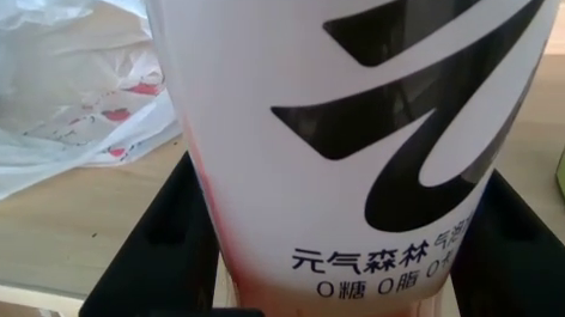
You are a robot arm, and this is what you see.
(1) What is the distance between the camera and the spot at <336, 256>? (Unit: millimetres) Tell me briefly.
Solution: It's roughly 70 millimetres from the lens.
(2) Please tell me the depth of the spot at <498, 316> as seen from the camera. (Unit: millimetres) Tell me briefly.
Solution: 72 millimetres.
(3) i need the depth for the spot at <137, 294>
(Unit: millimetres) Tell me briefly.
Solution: 70 millimetres.
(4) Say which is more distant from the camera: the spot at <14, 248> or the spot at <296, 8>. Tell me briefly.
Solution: That would be the spot at <14, 248>.
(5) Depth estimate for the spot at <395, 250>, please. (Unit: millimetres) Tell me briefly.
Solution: I'd say 70 millimetres.
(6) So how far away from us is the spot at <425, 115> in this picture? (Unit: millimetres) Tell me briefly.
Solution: Maybe 55 millimetres.
